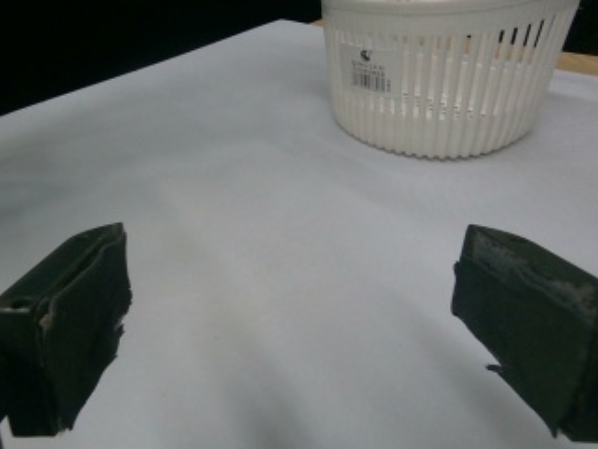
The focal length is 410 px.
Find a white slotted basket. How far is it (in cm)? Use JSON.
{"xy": [441, 64], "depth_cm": 23.3}
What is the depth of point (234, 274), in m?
0.226
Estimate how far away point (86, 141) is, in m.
0.400
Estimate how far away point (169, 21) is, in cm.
63.5
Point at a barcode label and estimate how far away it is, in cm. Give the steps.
Location: (370, 66)
Edge pixels: (367, 89), (373, 49)
Apparent size = √((373 - 367)² + (89 - 49)²) = 40 px
Actual size ≈ 2.6 cm
Depth = focal length × actual size / apparent size = 410 × 2.6 / 40 = 26.6 cm
